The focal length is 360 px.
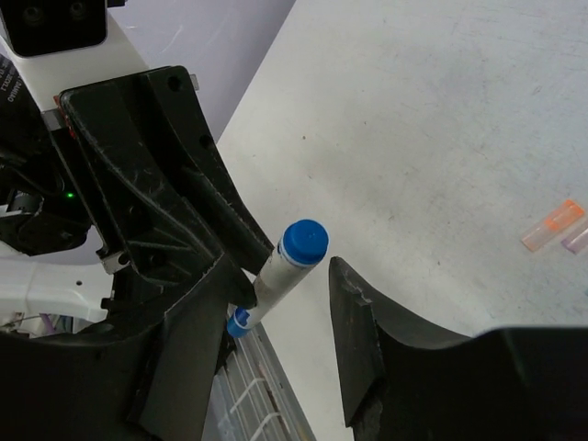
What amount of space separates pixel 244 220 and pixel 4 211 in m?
0.216

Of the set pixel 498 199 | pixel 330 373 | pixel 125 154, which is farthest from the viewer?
pixel 330 373

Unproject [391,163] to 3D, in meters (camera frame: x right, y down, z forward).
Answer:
(0.099, -0.063, 0.363)

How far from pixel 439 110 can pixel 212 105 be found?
495 mm

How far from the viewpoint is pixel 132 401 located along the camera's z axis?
0.063m

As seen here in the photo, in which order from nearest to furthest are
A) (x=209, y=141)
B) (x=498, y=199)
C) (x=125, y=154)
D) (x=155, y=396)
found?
(x=155, y=396) → (x=125, y=154) → (x=209, y=141) → (x=498, y=199)

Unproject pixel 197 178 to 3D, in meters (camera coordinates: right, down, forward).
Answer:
(-0.048, -0.023, 0.178)

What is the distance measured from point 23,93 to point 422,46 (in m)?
0.355

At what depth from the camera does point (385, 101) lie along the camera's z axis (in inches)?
15.49

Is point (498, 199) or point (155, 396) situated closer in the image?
point (155, 396)

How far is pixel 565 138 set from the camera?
0.250m

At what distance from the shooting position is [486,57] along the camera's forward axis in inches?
12.39

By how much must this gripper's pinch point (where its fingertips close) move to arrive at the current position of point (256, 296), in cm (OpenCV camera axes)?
(-1.0, 1.4, 0.5)

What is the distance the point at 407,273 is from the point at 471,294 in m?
0.059

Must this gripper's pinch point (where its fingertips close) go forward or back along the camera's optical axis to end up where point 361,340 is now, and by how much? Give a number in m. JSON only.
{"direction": "back", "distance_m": 0.066}

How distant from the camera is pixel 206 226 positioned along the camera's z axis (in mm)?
162

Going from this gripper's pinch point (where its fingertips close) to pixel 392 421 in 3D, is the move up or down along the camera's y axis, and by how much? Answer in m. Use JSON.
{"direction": "down", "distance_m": 0.020}

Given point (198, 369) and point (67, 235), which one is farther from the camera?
point (67, 235)

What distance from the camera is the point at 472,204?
28.8 centimetres

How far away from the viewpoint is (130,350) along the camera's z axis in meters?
0.061

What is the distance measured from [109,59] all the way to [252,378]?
0.371m

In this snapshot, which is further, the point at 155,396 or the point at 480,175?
the point at 480,175

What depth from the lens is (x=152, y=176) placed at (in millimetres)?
165

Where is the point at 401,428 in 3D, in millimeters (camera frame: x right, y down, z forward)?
(19, 36, 63)

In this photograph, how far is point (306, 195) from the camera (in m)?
0.453

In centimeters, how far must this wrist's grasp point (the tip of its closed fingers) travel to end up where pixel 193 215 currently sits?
4.7

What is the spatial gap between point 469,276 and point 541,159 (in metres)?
0.099
